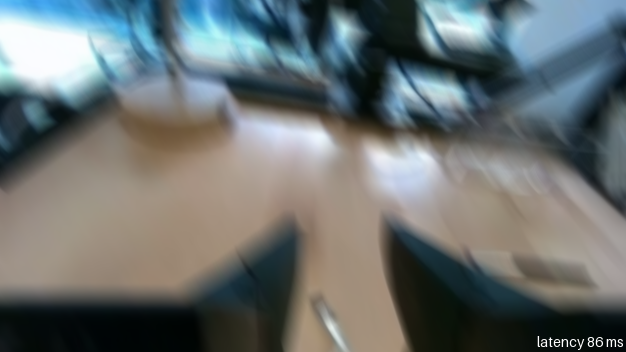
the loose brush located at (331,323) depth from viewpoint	9.2 inches
